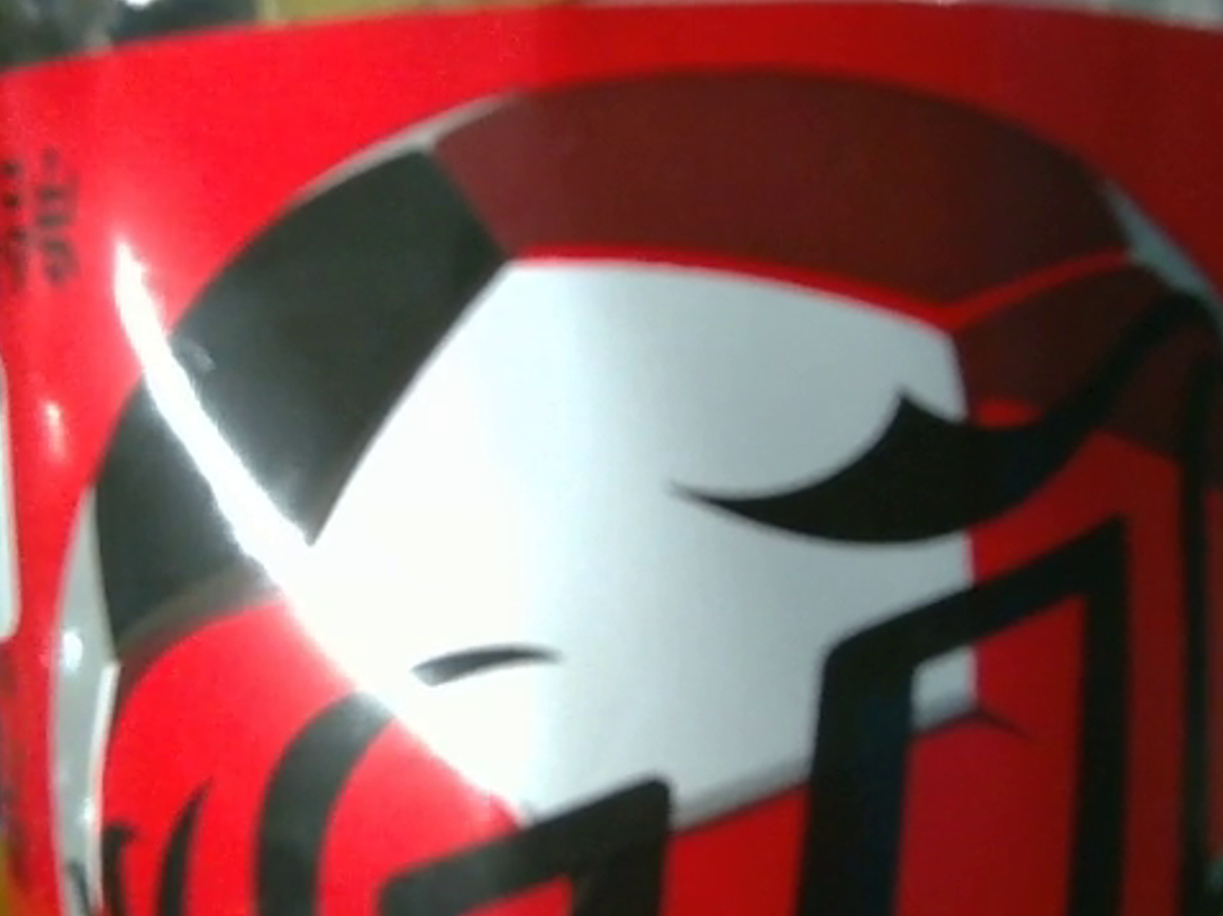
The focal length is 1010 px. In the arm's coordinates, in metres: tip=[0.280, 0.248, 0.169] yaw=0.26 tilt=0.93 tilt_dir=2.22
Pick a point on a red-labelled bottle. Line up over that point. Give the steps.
Red-labelled bottle: pixel (665, 534)
Going straight down, the gripper lands at: (631, 814)
Error right in the picture ≈ 0.025 m
Error up in the picture ≈ 0.011 m
Picture right, in the arm's axes = (cos(yaw), sin(yaw)) = (cos(0.26), sin(0.26)) = (0.966, 0.257)
Picture up, in the arm's axes = (-sin(yaw), cos(yaw)) = (-0.257, 0.966)
Move = error right * picture right + error up * picture up = 0.025 * (0.966, 0.257) + 0.011 * (-0.257, 0.966) = (0.021, 0.017) m
New position = tip + move = (0.280, 0.248) + (0.021, 0.017) = (0.301, 0.265) m
Length of the move = sqrt(0.021^2 + 0.017^2) = 0.027 m
Lined up before moving (within 0.02 m)? 0.027 >= 0.02, so no
